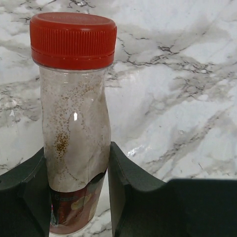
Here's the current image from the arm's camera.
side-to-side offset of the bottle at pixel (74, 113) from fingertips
left 0.1 centimetres
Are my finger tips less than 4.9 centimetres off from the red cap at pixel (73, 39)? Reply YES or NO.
NO
